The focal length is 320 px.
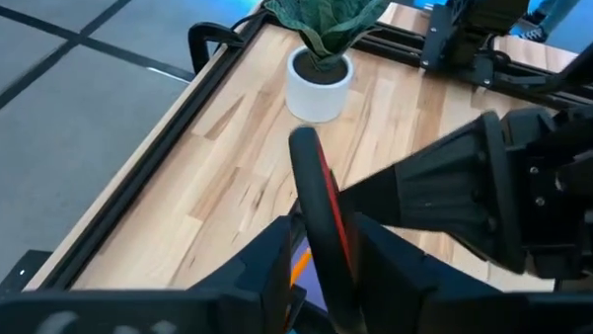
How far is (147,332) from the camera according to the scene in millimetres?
35

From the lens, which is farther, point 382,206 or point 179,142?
point 179,142

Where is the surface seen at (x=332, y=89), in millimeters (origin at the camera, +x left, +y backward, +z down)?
(-49, -449, -108)

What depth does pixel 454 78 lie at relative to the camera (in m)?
0.59

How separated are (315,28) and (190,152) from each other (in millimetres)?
237

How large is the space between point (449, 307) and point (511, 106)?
0.63m

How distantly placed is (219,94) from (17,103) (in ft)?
5.27

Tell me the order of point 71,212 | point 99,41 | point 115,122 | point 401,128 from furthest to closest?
point 99,41, point 115,122, point 71,212, point 401,128

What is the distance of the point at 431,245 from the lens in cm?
40.7

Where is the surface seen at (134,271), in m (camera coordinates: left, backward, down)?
(0.186, -0.360, 0.119)

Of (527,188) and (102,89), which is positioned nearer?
(527,188)

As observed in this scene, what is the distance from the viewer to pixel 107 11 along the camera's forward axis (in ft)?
6.47

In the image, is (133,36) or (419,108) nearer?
(419,108)

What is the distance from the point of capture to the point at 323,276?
0.09 meters

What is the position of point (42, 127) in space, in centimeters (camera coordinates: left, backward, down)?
(118.1, -146.4, -18.1)

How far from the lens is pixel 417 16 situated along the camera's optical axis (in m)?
0.68

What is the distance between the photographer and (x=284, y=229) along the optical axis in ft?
0.30

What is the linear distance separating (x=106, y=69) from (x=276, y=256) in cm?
198.8

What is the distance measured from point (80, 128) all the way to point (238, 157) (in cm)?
138.9

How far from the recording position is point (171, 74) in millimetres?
1712

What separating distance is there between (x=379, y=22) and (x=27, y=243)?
4.663 feet

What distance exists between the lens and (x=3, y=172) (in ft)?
4.36

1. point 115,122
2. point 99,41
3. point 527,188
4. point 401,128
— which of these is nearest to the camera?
point 527,188
